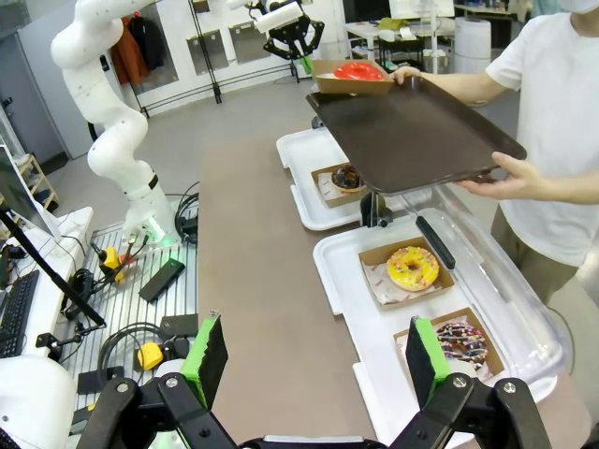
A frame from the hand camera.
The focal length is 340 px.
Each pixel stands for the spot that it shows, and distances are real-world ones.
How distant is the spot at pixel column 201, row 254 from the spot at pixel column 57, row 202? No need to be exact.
Straight line: 2.95 m.
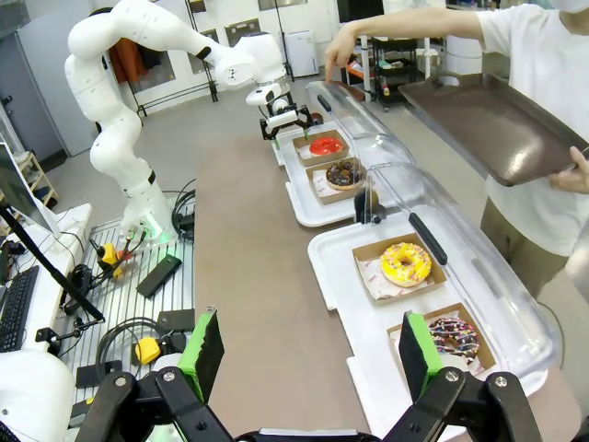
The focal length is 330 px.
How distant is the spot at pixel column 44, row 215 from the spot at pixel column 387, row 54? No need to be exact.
Straight line: 3.02 m.
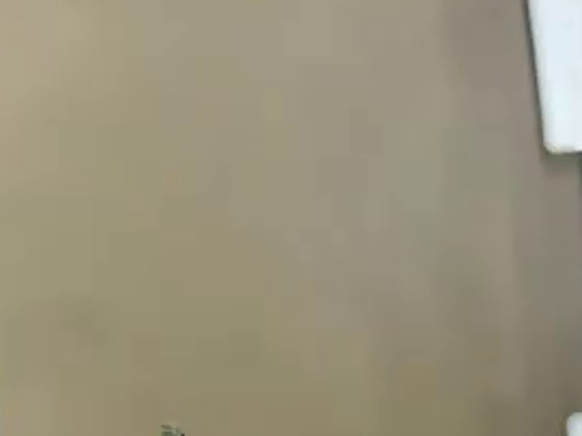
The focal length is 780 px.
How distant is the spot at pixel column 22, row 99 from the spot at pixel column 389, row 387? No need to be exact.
Straight line: 0.21 m.
